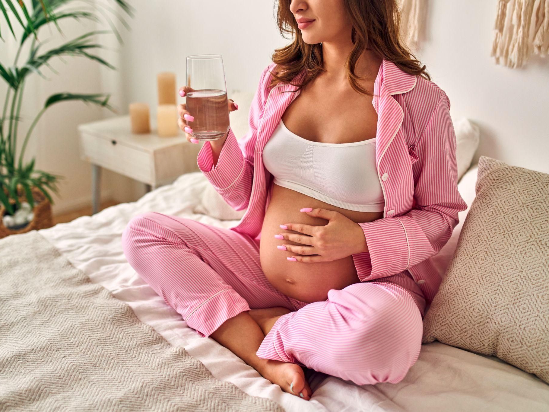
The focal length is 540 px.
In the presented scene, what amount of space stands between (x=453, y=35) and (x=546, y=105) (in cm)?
35

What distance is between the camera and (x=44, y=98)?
2.82 m

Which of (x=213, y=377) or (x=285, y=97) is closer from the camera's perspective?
(x=213, y=377)

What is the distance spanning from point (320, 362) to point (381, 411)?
0.50ft

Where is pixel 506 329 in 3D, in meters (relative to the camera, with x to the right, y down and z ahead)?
(0.48, 0.26, 1.13)

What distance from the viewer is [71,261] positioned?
5.04 ft

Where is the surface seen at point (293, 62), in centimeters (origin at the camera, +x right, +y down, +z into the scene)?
(5, -38, 142)

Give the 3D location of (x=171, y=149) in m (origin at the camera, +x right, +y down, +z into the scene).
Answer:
(-0.45, -0.25, 2.38)

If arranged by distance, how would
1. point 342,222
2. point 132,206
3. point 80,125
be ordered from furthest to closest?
point 80,125, point 132,206, point 342,222

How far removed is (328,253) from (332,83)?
0.43 m

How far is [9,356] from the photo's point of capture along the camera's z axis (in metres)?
1.13

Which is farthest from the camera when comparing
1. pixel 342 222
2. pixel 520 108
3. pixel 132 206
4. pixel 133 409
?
pixel 132 206

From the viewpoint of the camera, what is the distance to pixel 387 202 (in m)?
1.24

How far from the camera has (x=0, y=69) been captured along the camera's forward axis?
215 cm

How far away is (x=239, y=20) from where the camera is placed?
229 centimetres

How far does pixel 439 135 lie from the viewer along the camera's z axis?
1.24 m

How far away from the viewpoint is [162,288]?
135 centimetres

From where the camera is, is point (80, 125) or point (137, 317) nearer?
point (137, 317)

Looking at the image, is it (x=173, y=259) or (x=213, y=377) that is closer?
(x=213, y=377)

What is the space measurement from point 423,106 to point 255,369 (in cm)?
70

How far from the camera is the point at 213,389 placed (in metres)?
1.06

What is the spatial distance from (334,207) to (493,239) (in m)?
0.36

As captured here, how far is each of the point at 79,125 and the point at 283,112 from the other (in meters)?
1.77
